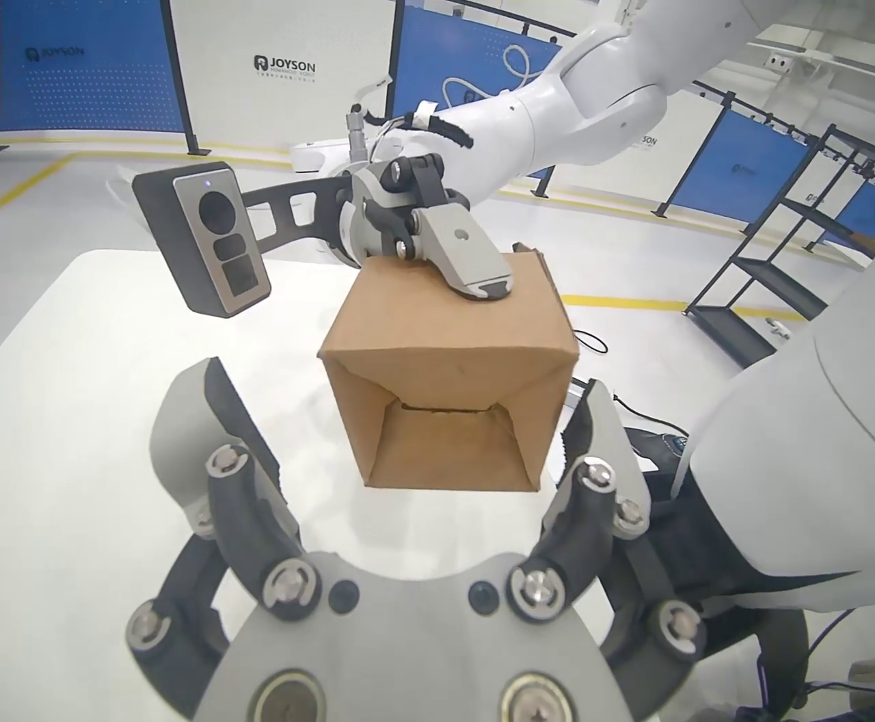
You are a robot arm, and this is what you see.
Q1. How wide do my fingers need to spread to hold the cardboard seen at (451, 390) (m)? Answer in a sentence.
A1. The real width of the cardboard seen at (451, 390) is roughly 0.079 m.

